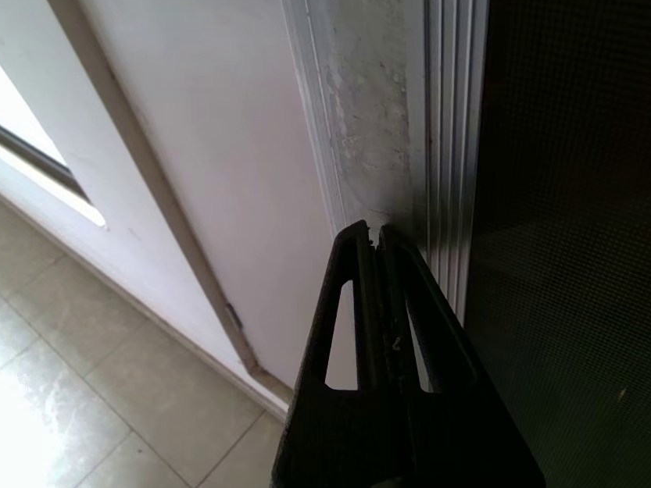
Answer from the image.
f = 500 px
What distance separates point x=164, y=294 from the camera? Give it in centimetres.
145.4
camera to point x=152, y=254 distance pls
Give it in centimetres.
123.6
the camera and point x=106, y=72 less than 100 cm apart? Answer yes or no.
yes
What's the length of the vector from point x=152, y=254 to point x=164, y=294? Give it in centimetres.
25.2
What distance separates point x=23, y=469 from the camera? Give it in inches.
60.2
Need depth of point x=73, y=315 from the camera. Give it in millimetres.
1902
